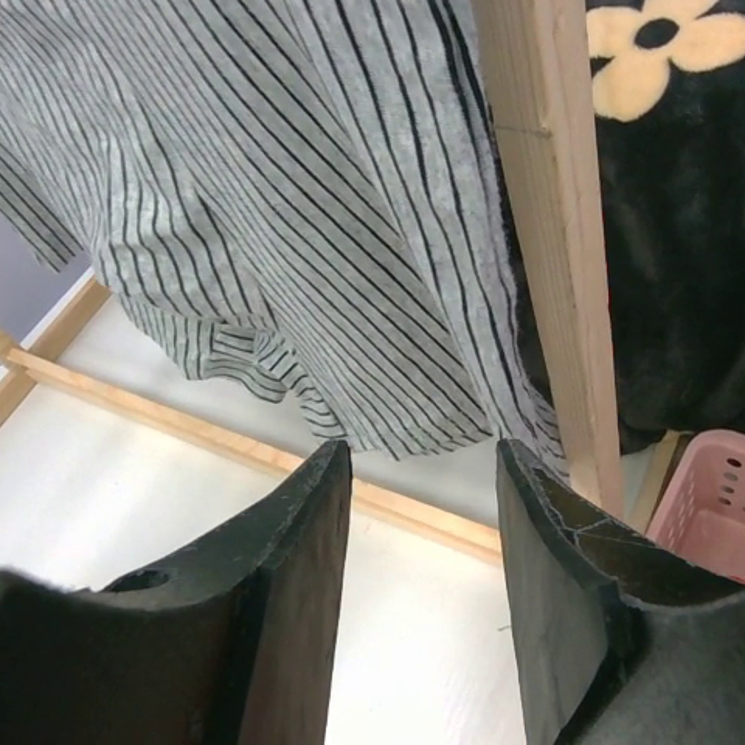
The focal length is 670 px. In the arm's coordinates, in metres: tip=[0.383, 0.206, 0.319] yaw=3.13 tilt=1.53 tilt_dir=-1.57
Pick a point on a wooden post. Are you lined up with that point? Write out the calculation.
Wooden post: pixel (520, 92)
Where the gripper would land if lowered straight down: (554, 710)
Error right in the picture ≈ 0.034 m (measured in the arm's xy plane; from this camera angle, the point appears left of the landing spot)
Error up in the picture ≈ 0.037 m
Picture right, in the arm's axes = (cos(yaw), sin(yaw)) = (cos(3.13), sin(3.13)) = (-1.000, 0.012)
Picture up, in the arm's axes = (-sin(yaw), cos(yaw)) = (-0.012, -1.000)
Move = error right * picture right + error up * picture up = 0.034 * (-1.000, 0.012) + 0.037 * (-0.012, -1.000) = (-0.034, -0.037) m
New position = tip + move = (0.383, 0.206) + (-0.034, -0.037) = (0.349, 0.169) m
Distance to move = sqrt((-0.034)^2 + (-0.037)^2) = 0.050 m
Lined up (within 0.02 m)? 0.050 >= 0.02, so no
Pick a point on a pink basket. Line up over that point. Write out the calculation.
Pink basket: pixel (739, 520)
Where the gripper would land if lowered straight down: (554, 710)
Error right in the picture ≈ 0.126 m
Error up in the picture ≈ 0.098 m
Picture right, in the arm's axes = (cos(yaw), sin(yaw)) = (cos(3.13), sin(3.13)) = (-1.000, 0.012)
Picture up, in the arm's axes = (-sin(yaw), cos(yaw)) = (-0.012, -1.000)
Move = error right * picture right + error up * picture up = 0.126 * (-1.000, 0.012) + 0.098 * (-0.012, -1.000) = (-0.127, -0.096) m
New position = tip + move = (0.383, 0.206) + (-0.127, -0.096) = (0.256, 0.110) m
Distance to move = sqrt((-0.127)^2 + (-0.096)^2) = 0.159 m
Lined up before the move (within 0.02 m)? 0.159 >= 0.02, so no
